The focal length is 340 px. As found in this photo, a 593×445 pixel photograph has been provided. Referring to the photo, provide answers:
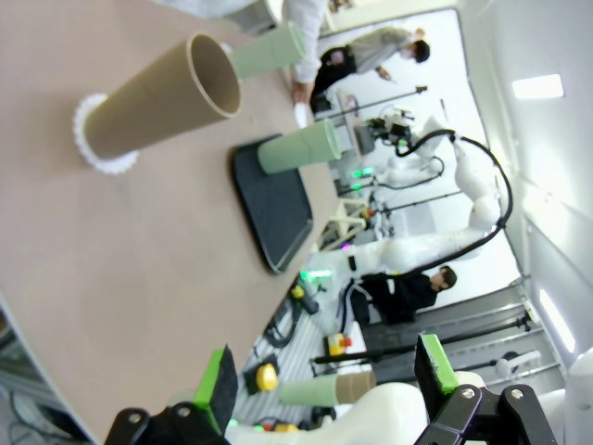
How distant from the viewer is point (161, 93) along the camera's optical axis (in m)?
0.252

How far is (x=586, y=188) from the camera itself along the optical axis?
7.063ft

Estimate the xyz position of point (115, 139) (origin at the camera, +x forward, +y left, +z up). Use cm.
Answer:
(29.5, 18.1, 8.8)

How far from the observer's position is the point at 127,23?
37.6cm

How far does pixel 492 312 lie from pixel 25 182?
464.8 centimetres

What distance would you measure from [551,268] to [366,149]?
276.0 cm

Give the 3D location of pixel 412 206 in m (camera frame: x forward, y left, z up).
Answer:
(2.985, -1.067, 0.197)

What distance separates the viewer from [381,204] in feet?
10.473

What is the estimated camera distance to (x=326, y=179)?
1191 mm

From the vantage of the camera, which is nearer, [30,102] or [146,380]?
[30,102]

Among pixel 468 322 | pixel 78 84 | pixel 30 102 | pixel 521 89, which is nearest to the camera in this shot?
pixel 30 102

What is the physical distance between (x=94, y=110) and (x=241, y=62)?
41.6 cm

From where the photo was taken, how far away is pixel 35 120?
0.242 m

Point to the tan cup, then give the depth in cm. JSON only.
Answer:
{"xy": [162, 97], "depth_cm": 25.5}

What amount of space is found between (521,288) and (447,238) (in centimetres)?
379.8

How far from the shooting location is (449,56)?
3.115 m

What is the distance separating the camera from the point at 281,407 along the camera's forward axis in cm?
83.6

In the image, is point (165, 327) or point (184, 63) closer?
point (184, 63)
